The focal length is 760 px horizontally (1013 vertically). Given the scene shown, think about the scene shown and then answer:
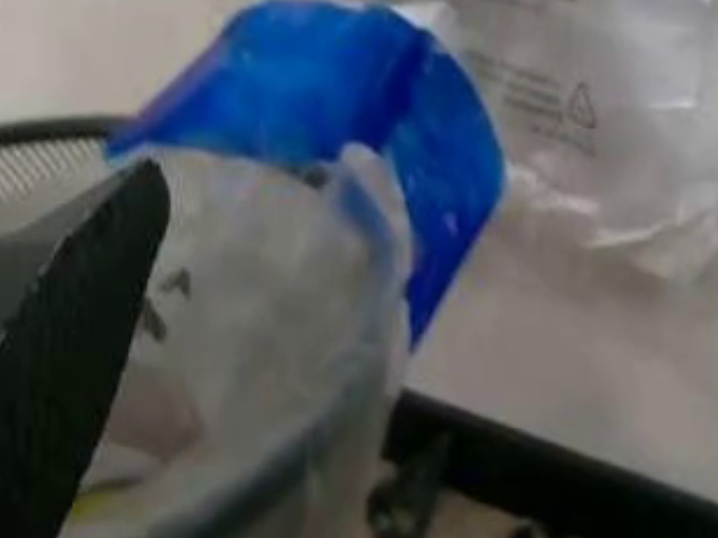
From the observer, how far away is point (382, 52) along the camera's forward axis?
0.281 m

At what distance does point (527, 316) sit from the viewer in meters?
0.512

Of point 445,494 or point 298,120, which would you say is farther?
point 445,494

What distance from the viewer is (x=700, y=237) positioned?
1.105 feet

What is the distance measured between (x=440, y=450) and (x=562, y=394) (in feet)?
0.347

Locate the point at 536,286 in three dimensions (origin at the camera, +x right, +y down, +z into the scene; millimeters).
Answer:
(120, 8, 504)

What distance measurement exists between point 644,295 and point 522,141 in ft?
0.442

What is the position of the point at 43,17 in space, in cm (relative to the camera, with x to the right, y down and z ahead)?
(-28.3, -17.1, 68.6)

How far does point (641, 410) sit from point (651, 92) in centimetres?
21.1

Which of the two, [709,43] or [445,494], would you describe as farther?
[445,494]

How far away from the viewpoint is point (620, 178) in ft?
1.167

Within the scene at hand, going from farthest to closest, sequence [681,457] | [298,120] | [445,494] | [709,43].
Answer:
1. [445,494]
2. [681,457]
3. [709,43]
4. [298,120]

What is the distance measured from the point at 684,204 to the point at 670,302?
0.474ft

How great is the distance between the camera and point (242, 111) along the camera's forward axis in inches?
11.04

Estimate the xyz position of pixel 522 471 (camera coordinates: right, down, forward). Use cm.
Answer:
(11.9, 10.7, 55.0)

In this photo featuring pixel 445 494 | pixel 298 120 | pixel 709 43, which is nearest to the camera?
pixel 298 120

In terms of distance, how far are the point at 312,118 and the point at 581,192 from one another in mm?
165

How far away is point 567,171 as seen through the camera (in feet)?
1.246

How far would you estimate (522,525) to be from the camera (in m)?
0.558

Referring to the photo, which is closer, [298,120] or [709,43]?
[298,120]

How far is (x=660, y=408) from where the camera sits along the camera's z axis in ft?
1.600

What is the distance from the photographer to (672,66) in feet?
1.081

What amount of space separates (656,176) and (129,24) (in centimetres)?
45.5
